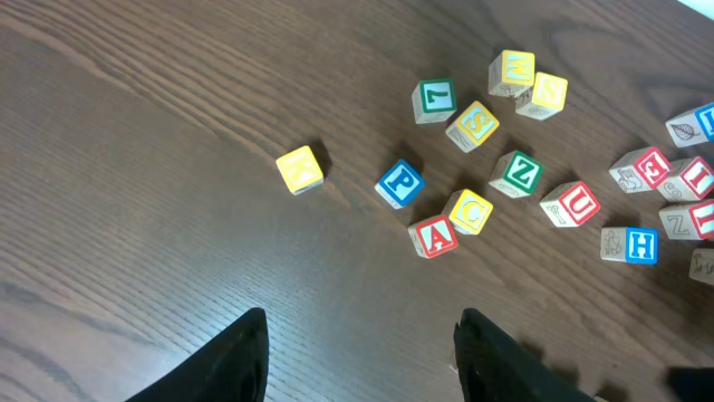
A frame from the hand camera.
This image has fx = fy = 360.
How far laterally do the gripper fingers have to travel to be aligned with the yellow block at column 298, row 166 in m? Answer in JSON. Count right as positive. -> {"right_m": -0.051}
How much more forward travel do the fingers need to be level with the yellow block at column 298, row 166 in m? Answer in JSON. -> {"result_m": 0.213}
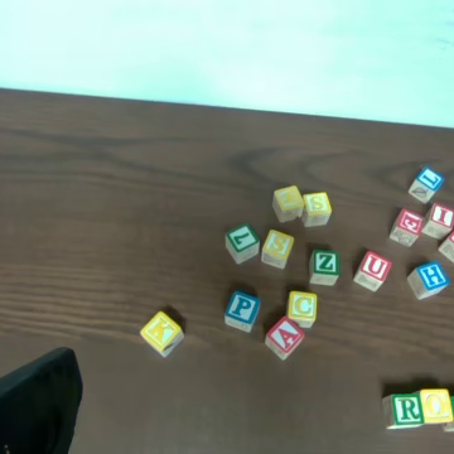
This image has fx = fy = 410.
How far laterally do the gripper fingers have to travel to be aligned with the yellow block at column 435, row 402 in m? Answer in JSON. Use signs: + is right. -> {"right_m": 0.156}
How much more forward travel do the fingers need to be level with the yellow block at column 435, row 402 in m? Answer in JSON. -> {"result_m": 0.214}
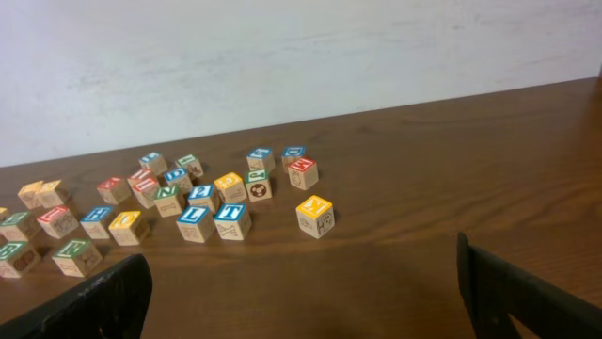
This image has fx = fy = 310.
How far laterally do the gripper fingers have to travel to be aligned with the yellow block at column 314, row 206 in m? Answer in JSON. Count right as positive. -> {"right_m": 0.016}
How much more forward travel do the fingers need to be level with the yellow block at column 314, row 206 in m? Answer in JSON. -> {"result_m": 0.213}
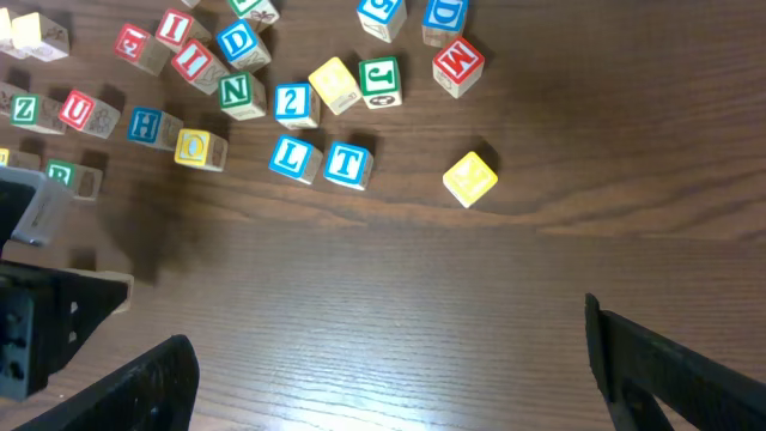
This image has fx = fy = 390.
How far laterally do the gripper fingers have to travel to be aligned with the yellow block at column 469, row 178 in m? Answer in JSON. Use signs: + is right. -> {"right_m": 0.066}
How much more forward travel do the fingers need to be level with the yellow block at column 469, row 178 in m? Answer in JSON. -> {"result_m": 0.205}
